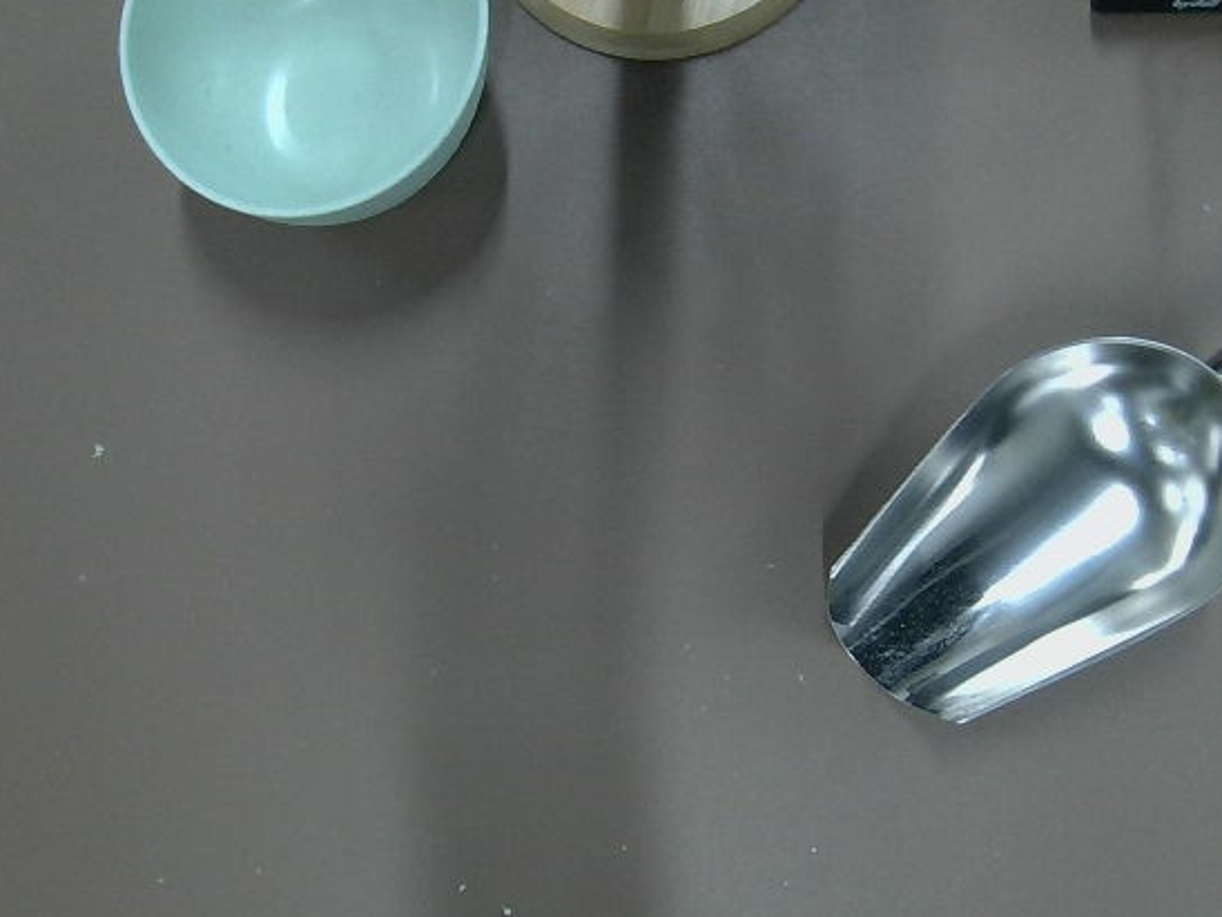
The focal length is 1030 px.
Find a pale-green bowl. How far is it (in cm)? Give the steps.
Position in the image: (306, 85)
Edges: (128, 104), (478, 104)
Span in pixels = 478 − 128 = 350 px
Real span ≈ 12.5 cm
Distance from the camera = focal length × real span ÷ span in pixels = 1030 × 12.5 ÷ 350 = 36.8 cm
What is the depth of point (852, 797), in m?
0.378
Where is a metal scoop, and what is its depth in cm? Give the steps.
Position in the image: (1053, 534)
Edges: (1007, 371), (1141, 638)
Span in pixels = √((1141 − 1007)² + (638 − 371)²) = 299 px
Real span ≈ 9.9 cm
Distance from the camera = focal length × real span ÷ span in pixels = 1030 × 9.9 ÷ 299 = 34.1 cm
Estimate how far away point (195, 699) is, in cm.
41.2
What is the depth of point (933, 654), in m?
0.361
